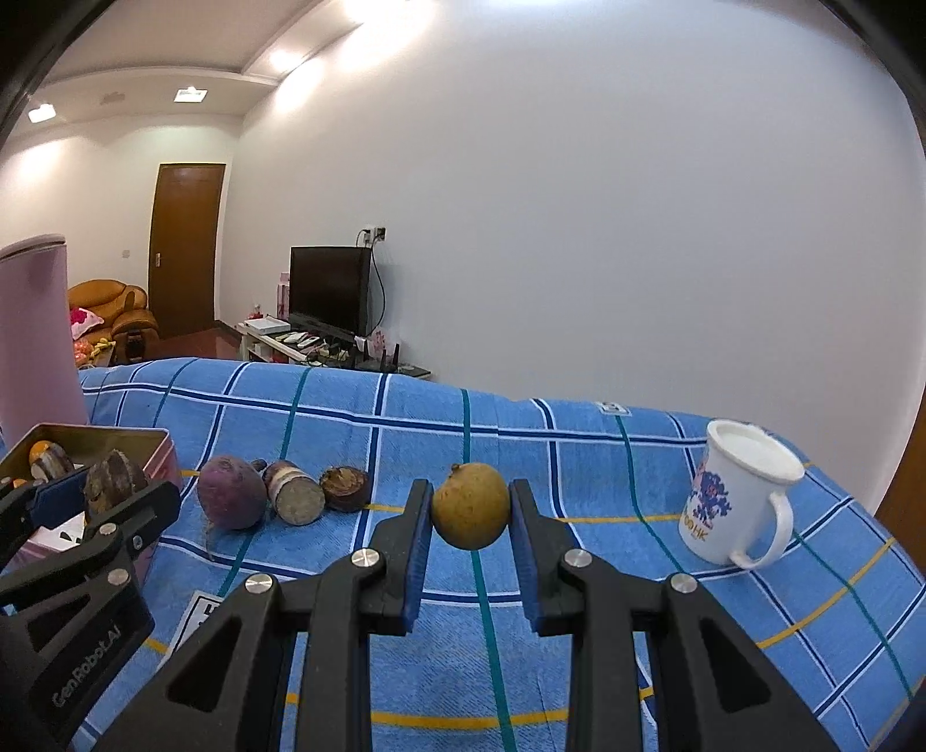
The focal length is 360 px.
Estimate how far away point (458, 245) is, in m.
1.428
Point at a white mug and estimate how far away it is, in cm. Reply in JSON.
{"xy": [744, 474], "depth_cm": 19.6}
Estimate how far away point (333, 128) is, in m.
1.752
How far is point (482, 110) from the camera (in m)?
1.192
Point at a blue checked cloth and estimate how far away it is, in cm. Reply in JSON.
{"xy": [470, 679], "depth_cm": 13.7}
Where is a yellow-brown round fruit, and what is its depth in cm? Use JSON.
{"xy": [470, 510], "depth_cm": 10.5}
